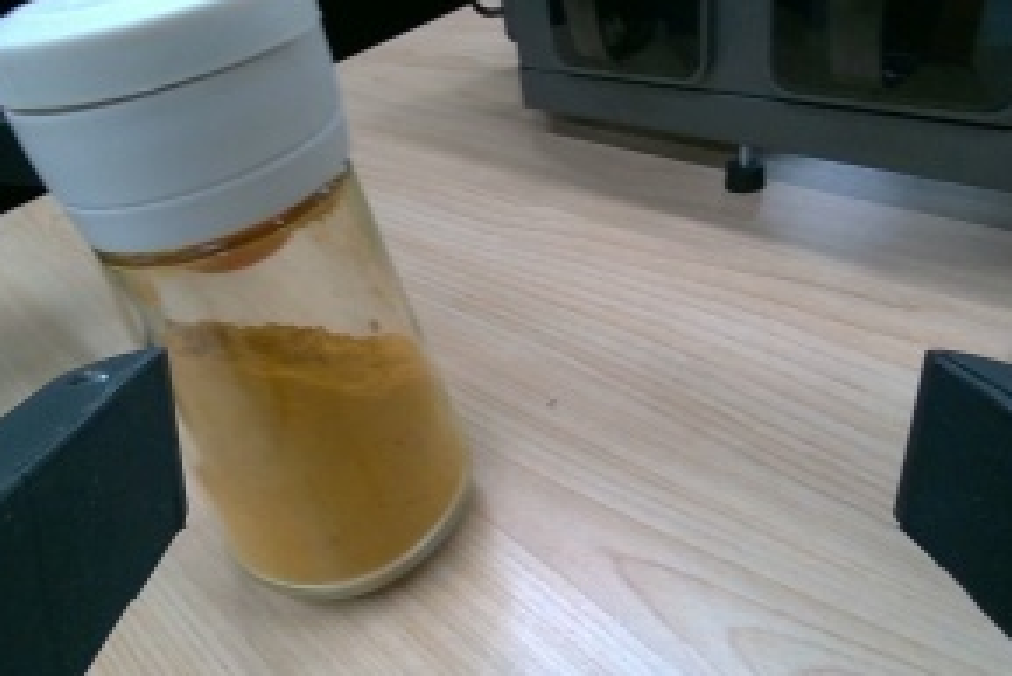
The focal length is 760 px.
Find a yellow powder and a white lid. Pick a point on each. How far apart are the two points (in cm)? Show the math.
Yellow powder: at (320, 422), depth ~ 14.8 cm
White lid: at (159, 75), depth ~ 10.6 cm
Offset across the image ~ 5.6 cm
Depth offset = 14.8 - 10.6 = 4.2 cm
Straight-line distance = sqrt(offset across the image**2 + depth offset**2) = sqrt(5.6**2 + 4.2**2) = 7.0 cm
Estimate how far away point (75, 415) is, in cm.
7.4
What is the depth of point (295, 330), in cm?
13.8
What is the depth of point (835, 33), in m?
0.212
